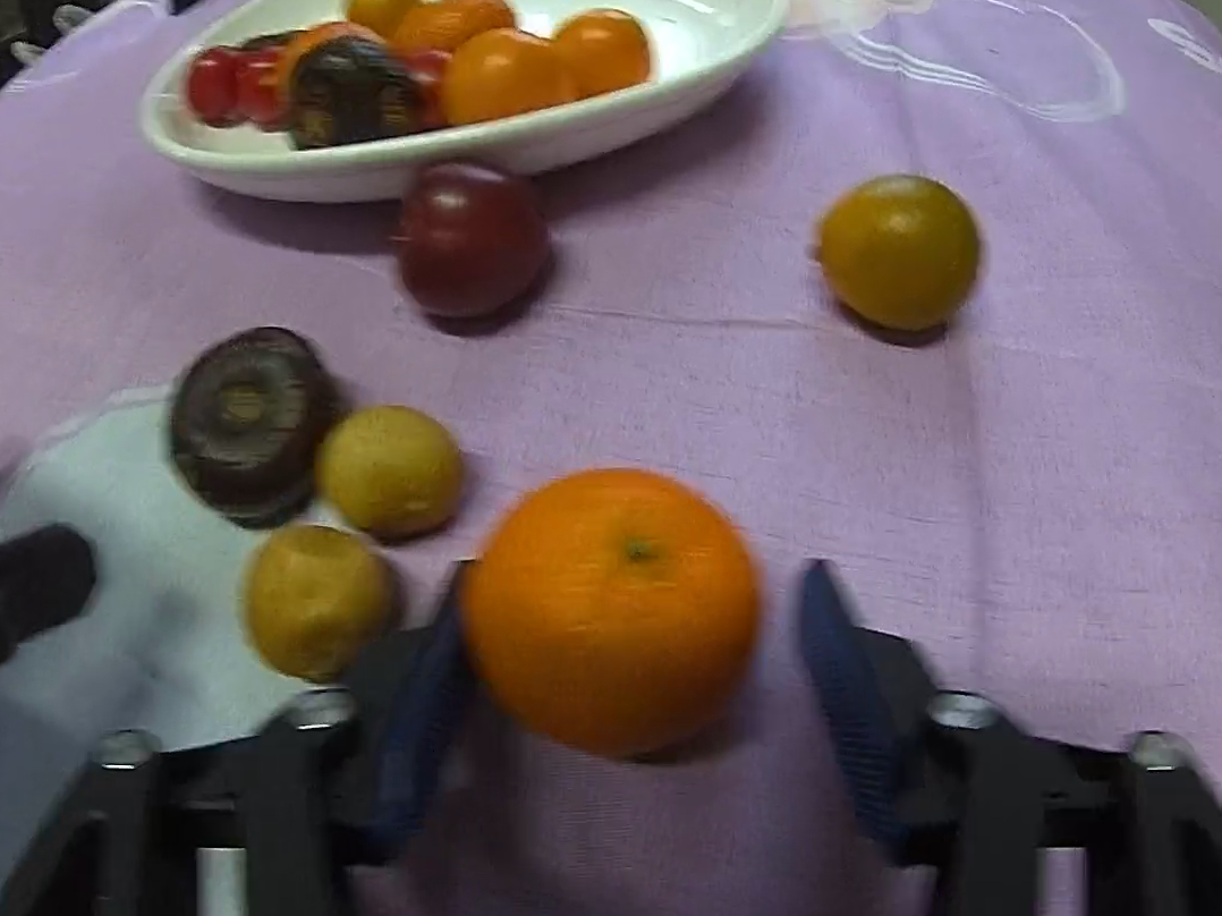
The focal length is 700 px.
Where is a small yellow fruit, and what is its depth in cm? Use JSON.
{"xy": [391, 468], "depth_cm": 12.0}
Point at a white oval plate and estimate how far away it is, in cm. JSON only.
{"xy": [706, 8], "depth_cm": 26.9}
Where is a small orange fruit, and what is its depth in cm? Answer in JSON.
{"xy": [605, 49], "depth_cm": 19.2}
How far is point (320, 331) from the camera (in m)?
0.169
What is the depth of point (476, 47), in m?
0.172
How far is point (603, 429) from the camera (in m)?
0.150
